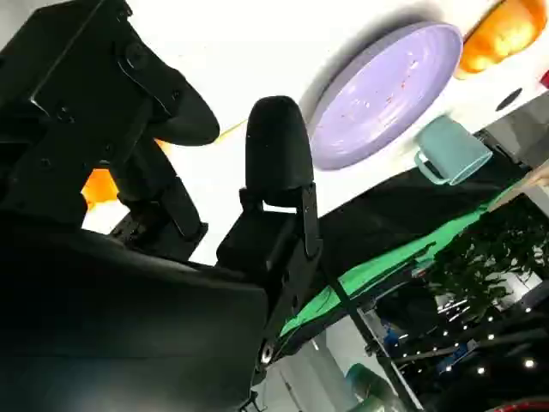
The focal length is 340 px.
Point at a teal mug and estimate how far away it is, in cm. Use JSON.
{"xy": [455, 152], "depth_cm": 51.3}
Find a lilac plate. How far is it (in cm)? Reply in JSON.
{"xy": [395, 79], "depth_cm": 37.0}
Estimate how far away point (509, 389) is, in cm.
470.9
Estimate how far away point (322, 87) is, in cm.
31.5
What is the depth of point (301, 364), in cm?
175.2
